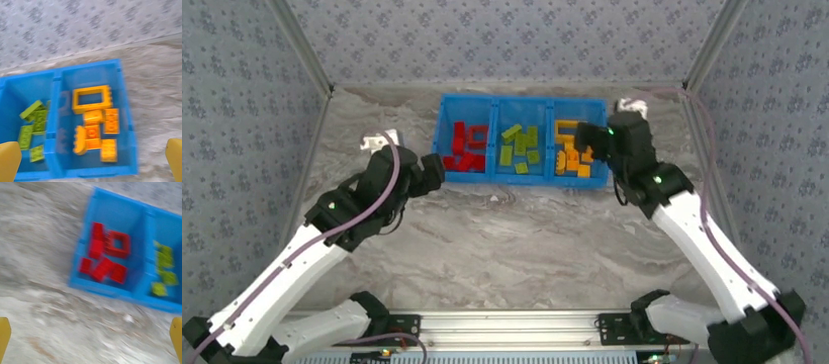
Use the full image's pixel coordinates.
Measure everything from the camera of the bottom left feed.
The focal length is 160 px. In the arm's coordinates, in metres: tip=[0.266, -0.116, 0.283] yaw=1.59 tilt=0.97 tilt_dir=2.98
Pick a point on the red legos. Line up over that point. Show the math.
Red legos: pixel (103, 267)
Where the gripper would land: (55, 345)
Gap right in the image ~ 0.098 m
Gap up in the image ~ 0.176 m
Image right, in the arm's axes = (cos(yaw), sin(yaw)) = (cos(1.59), sin(1.59)) = (-0.019, 1.000)
Image up, in the arm's axes = (-sin(yaw), cos(yaw)) = (-1.000, -0.019)
Move = gap right * image right + gap up * image up = 0.098 * (-0.019, 1.000) + 0.176 * (-1.000, -0.019) = (-0.178, 0.095) m
Goal = tip + move = (0.266, -0.116) + (-0.178, 0.095) = (0.088, -0.021) m
Length of the move = sqrt((-0.178)**2 + 0.095**2) = 0.202 m
Lined up already (within 0.02 m)? 0.202 >= 0.02, so no
